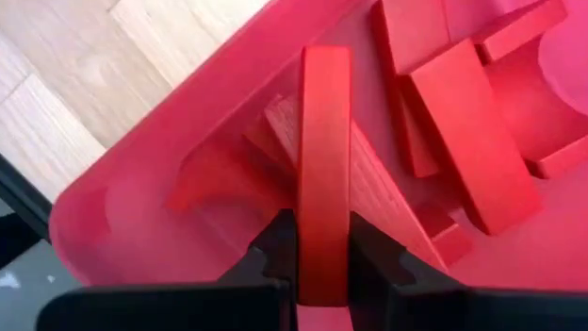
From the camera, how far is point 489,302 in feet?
0.113

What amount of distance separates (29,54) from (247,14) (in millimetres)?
102

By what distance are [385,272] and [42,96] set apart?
169 millimetres

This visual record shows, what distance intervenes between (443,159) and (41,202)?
0.640ft

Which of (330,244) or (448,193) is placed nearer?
(330,244)

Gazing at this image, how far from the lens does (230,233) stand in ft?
0.489

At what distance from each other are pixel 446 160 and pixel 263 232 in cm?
7.8

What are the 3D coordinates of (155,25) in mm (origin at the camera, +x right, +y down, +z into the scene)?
(-62, -62, 136)

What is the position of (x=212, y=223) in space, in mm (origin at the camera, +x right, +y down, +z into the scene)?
(-39, 28, 147)

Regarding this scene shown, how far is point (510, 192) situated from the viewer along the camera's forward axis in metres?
0.114

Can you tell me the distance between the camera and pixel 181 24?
0.445 feet

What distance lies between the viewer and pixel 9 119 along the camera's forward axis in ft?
0.480

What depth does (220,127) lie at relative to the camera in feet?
0.452

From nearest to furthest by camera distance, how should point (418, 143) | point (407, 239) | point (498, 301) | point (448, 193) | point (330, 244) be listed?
1. point (498, 301)
2. point (330, 244)
3. point (407, 239)
4. point (418, 143)
5. point (448, 193)

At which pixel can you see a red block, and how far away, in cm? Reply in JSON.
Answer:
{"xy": [325, 167], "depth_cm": 8.5}

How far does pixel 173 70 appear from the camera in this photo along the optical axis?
0.140 m

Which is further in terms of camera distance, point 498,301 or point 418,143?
point 418,143

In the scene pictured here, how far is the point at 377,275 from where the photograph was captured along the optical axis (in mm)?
65
